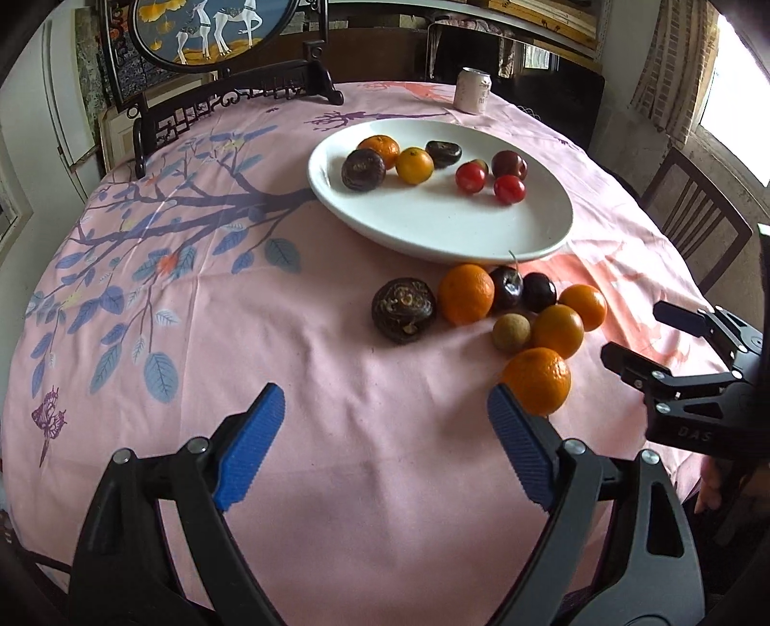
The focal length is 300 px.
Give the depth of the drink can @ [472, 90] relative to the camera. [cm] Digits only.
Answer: 42.0
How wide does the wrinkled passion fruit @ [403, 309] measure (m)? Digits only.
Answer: 0.041
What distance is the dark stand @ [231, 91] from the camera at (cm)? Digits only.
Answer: 36.9
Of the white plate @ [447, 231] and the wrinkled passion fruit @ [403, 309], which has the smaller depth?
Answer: wrinkled passion fruit
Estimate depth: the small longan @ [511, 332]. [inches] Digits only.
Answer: 6.5
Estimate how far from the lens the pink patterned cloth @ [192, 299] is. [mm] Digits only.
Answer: 186
